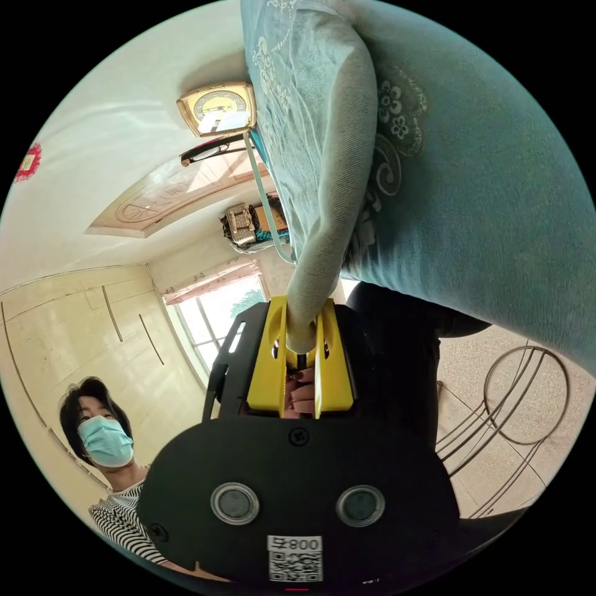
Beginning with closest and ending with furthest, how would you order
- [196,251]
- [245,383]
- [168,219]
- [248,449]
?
[248,449], [245,383], [168,219], [196,251]

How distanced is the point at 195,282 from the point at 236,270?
886 mm

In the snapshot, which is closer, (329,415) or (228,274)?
(329,415)

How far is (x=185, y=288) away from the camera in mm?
3088

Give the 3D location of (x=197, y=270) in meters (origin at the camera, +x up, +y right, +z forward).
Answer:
(0.647, -1.977, 3.114)

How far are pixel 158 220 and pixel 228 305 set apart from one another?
2.145 meters

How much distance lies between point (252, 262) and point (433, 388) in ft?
10.509

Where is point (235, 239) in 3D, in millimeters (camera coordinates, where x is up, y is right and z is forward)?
(896, -858, 2282)

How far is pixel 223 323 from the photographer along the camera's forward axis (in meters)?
3.618

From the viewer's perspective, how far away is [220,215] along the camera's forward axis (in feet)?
7.652

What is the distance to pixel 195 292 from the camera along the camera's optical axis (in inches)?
125.17

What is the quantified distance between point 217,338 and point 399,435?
13.659ft

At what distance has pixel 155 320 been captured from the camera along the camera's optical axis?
117.14 inches

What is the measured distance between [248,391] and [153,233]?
2.947 m

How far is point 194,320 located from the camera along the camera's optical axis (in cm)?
355.4

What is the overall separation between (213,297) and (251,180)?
2432mm

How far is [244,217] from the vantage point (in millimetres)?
2199

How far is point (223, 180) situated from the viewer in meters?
1.601

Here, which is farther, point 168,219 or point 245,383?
point 168,219

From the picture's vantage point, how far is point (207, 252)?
9.907 feet

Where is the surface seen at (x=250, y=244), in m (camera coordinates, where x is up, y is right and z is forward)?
(0.914, -0.717, 2.580)

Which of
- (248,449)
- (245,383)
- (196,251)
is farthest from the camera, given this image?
(196,251)

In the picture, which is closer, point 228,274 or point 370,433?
point 370,433
